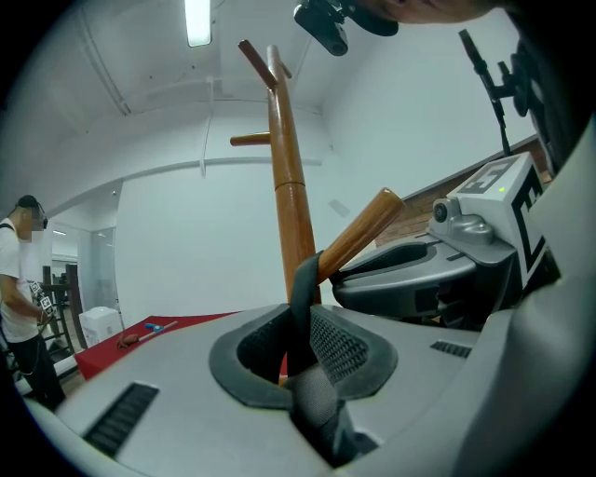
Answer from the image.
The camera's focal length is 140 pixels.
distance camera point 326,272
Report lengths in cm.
Around 11.4 cm.

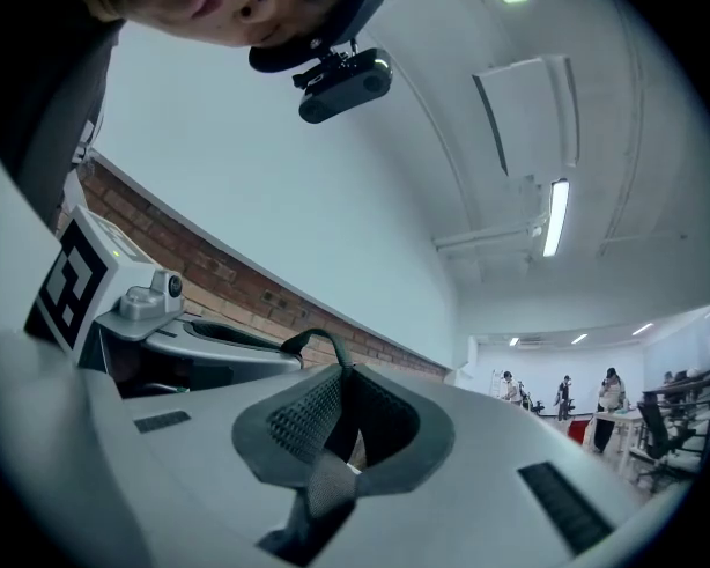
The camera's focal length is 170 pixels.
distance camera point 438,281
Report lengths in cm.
Around 204.7 cm.

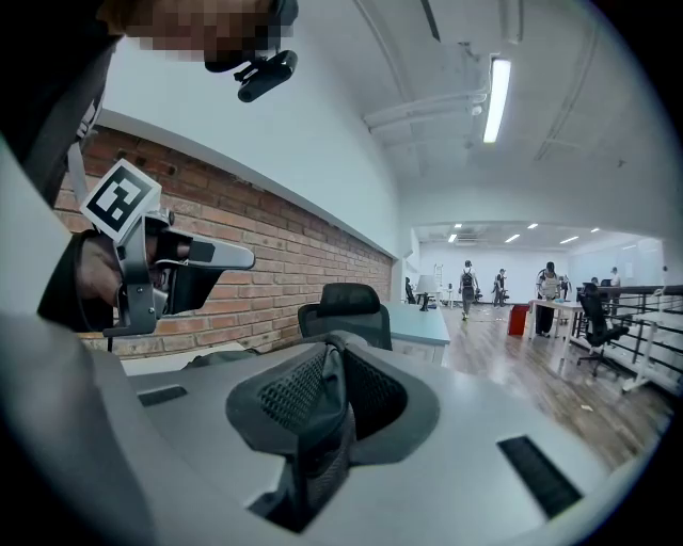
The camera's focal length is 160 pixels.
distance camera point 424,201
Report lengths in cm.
Around 254.1 cm.

